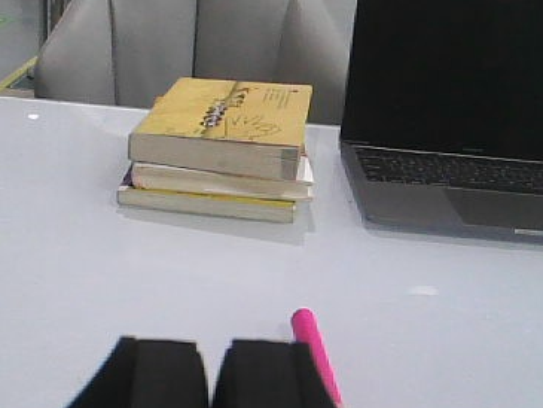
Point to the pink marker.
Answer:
[317, 358]

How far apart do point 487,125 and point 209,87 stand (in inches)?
12.17

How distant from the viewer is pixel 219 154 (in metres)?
0.610

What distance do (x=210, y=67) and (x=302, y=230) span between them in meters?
0.605

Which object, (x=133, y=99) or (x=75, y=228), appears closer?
(x=75, y=228)

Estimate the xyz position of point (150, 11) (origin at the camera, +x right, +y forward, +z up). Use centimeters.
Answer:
(-18.6, 112.6, 29.7)

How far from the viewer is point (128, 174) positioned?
24.74 inches

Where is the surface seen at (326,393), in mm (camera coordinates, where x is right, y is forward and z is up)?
(8, 101, -26)

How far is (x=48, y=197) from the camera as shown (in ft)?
2.031

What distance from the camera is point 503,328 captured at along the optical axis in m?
0.505

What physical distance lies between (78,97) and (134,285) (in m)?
0.610

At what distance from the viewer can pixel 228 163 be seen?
612mm

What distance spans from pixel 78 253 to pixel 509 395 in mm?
307

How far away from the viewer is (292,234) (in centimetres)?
60.6

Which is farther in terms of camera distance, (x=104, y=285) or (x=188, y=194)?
(x=188, y=194)

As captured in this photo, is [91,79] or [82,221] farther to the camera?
[91,79]

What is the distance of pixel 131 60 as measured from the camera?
3.676 feet

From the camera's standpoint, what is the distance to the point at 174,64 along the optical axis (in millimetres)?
1147
